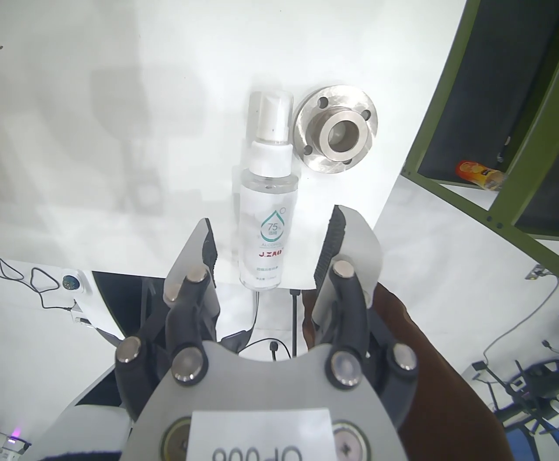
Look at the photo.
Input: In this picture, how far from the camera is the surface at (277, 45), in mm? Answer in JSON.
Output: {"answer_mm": 120}
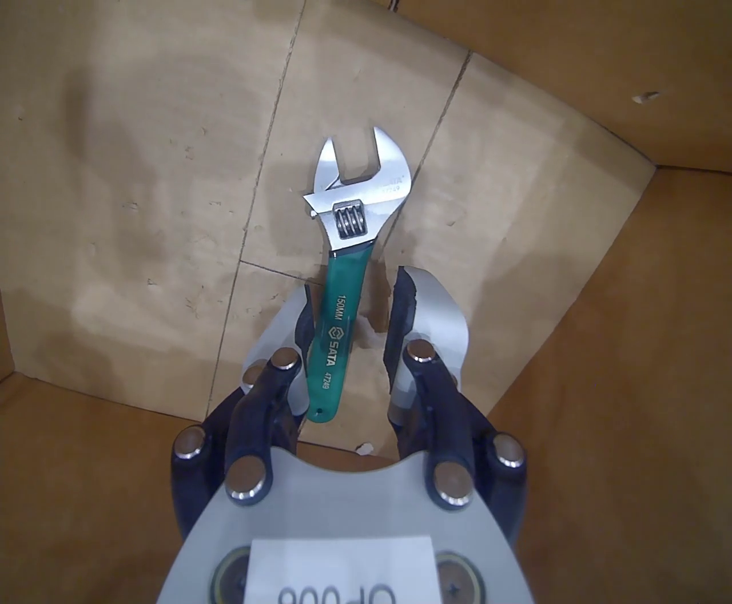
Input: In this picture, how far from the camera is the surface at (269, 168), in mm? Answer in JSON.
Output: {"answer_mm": 112}
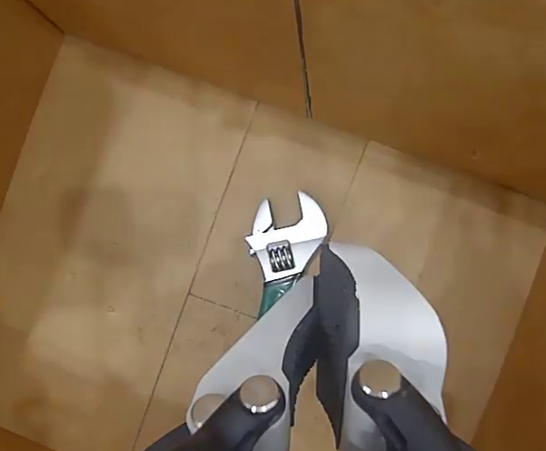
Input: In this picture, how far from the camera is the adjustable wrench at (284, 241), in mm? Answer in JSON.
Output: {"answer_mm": 230}
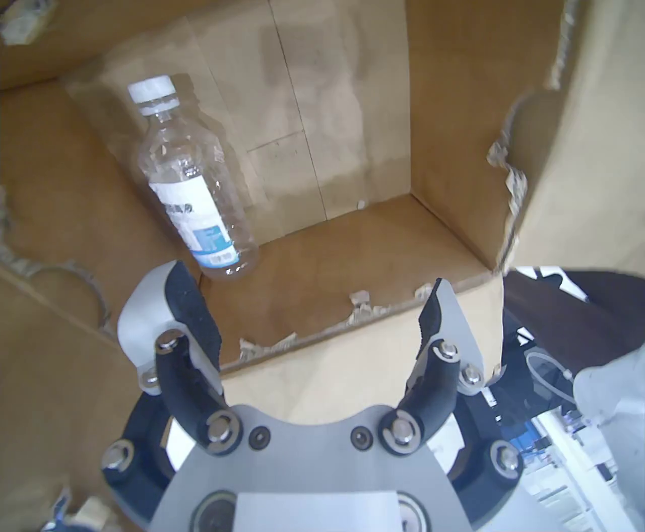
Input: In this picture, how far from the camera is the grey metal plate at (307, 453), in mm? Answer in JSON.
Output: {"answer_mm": 53}
